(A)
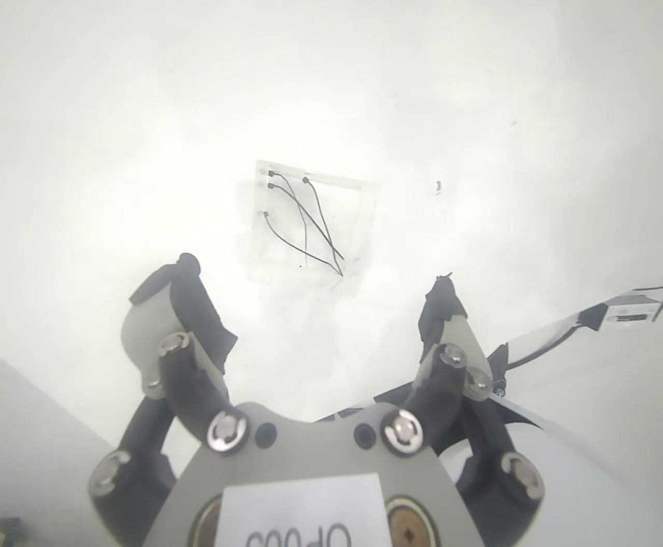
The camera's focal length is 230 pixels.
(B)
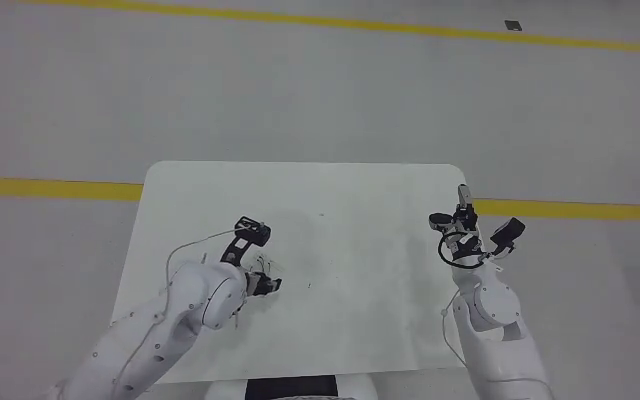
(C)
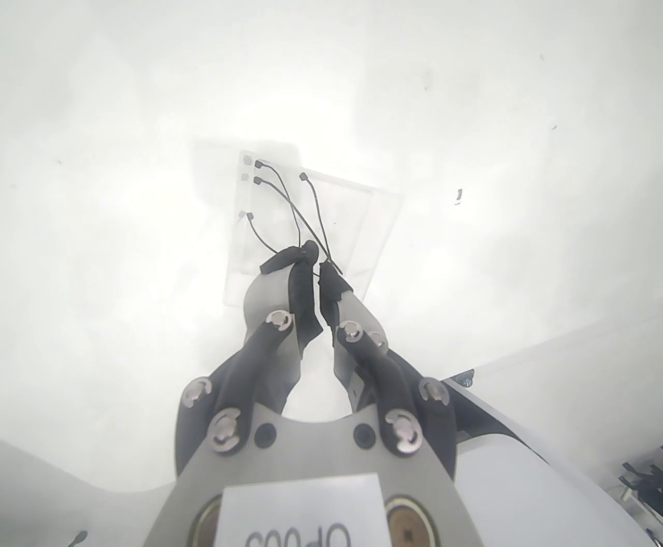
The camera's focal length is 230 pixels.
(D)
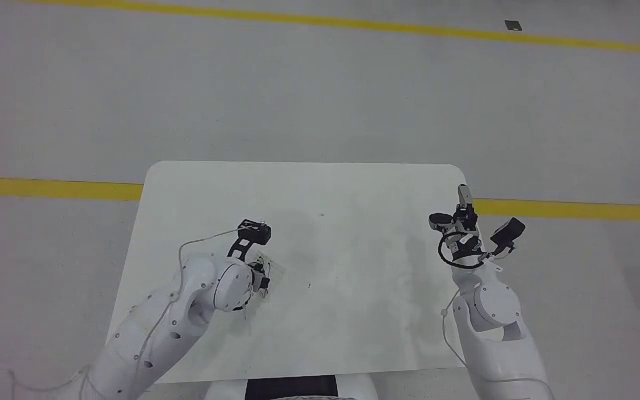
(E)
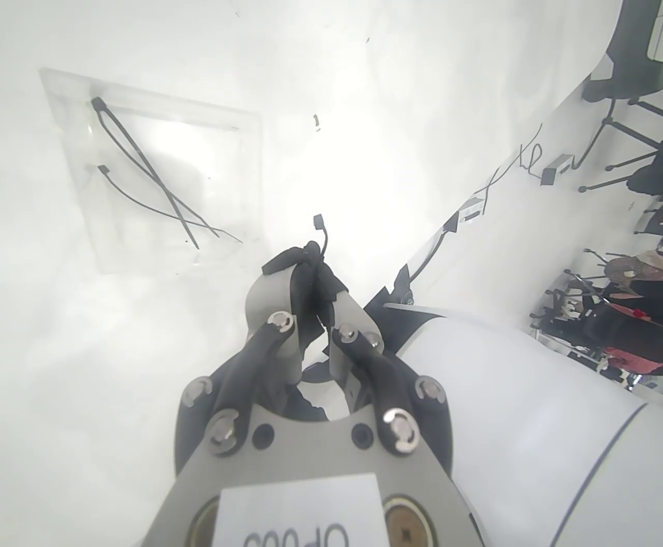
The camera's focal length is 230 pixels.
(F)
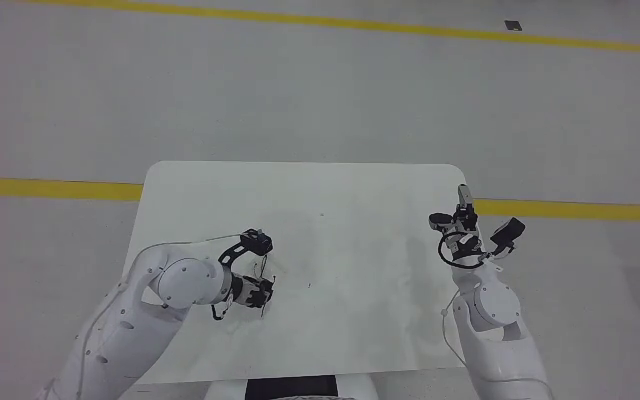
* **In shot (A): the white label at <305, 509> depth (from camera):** 47 mm.
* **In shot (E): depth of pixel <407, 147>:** 249 mm.
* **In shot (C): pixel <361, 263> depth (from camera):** 196 mm.
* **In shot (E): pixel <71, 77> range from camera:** 125 mm.
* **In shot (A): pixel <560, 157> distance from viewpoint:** 212 mm.
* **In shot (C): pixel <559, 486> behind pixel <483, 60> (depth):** 84 mm.
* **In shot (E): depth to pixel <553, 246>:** 2398 mm.
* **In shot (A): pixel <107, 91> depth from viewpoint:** 178 mm.
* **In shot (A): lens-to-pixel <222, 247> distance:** 220 mm.
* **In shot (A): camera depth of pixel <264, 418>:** 63 mm.
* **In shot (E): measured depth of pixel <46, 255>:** 144 mm.
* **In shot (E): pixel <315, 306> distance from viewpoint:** 122 mm.
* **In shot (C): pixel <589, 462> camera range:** 1958 mm.
